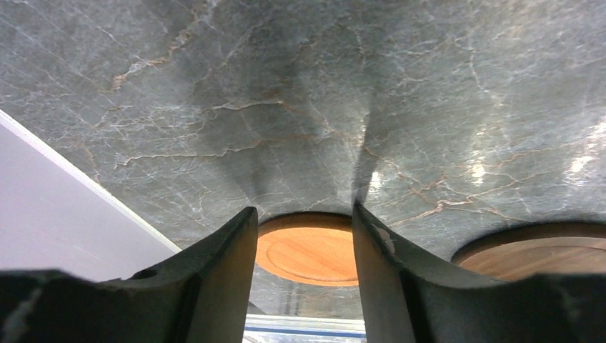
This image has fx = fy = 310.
Q1. Give the depth of the surface at 126,184 relative to the camera. Round it.
A1. 6 in.

Q2. Give the depth of the surface at 334,218 relative to the camera. Round it.
A2. 6 in.

Q3. Give the depth of the surface at 123,133 relative to the camera. Round it.
A3. 5 in.

